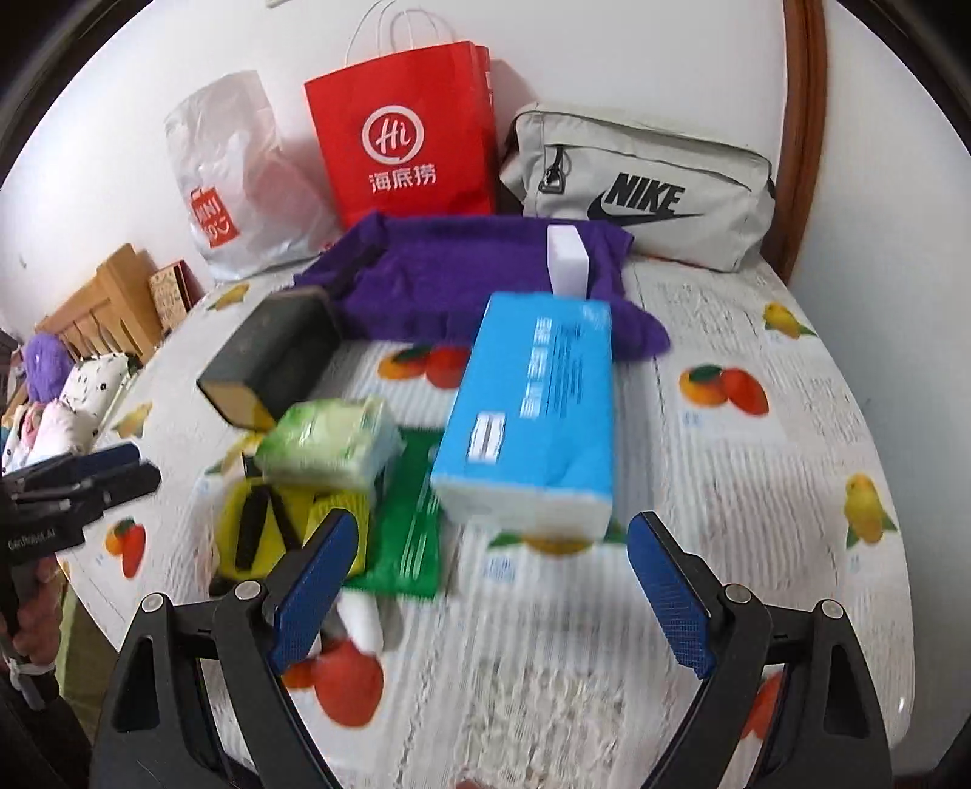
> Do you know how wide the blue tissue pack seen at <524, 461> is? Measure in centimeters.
8.3 cm.
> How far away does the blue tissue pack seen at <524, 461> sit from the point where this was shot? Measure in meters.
0.170 m.
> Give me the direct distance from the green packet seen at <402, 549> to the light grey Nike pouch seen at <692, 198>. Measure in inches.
17.8 in.
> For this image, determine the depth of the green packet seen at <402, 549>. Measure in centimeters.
18.7 cm.
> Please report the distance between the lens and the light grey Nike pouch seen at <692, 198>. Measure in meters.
0.337 m.
